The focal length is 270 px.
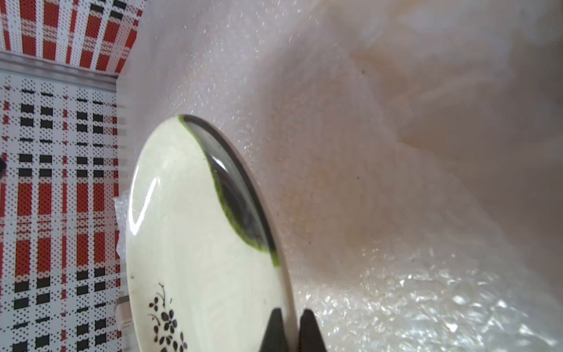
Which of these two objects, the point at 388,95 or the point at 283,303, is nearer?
the point at 283,303

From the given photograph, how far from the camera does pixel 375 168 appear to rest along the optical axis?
0.154 meters

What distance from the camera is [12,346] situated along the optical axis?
547 mm

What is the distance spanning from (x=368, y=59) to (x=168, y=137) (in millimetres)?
123

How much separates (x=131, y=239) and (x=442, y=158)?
19.6 cm

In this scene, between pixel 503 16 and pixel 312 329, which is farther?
pixel 503 16

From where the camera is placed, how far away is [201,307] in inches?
6.02

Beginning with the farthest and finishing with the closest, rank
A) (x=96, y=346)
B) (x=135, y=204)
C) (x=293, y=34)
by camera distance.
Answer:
(x=96, y=346)
(x=293, y=34)
(x=135, y=204)

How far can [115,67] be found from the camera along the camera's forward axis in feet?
2.283

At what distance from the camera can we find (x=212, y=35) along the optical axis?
11.86 inches

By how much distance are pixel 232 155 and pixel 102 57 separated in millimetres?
746

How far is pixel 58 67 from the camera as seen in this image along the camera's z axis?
65.7 centimetres

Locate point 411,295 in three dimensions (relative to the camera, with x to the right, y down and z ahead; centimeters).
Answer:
(6.6, 5.6, 13.8)

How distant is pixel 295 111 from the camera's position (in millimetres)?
203

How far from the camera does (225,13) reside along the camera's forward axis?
28.2cm

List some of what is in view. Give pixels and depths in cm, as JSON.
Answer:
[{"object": "cream dinner plate", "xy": [195, 263], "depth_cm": 15.6}]

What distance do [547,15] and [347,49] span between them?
92 millimetres

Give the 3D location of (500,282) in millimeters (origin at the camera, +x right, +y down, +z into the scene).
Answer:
(90, 41, 112)
